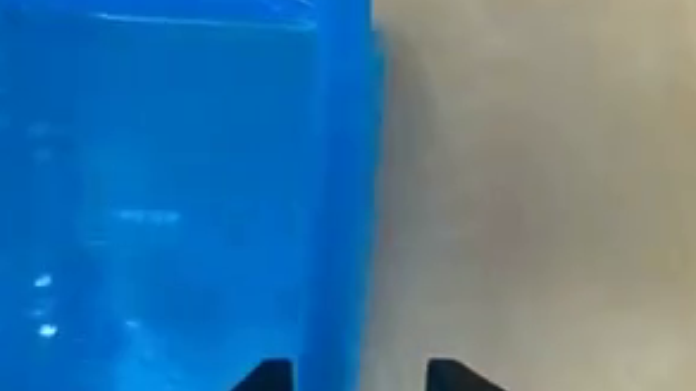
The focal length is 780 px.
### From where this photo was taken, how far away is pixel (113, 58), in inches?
approximately 5.5 in

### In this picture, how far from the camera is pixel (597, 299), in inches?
approximately 5.0 in

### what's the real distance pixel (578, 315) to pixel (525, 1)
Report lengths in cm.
approximately 5.0 cm

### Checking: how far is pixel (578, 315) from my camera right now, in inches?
approximately 5.0 in

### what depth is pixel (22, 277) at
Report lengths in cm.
approximately 15.7 cm

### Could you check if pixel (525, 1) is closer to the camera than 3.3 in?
no

